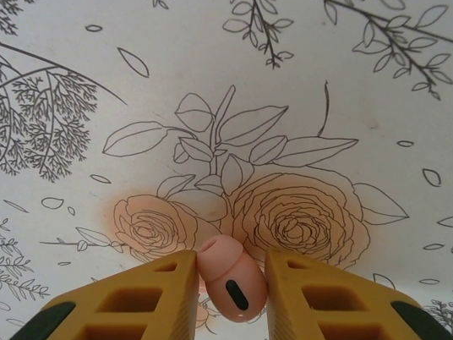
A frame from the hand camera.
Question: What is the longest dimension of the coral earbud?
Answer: roughly 2.3 cm

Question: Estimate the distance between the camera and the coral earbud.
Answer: roughly 8.5 cm

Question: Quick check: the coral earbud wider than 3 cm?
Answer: no

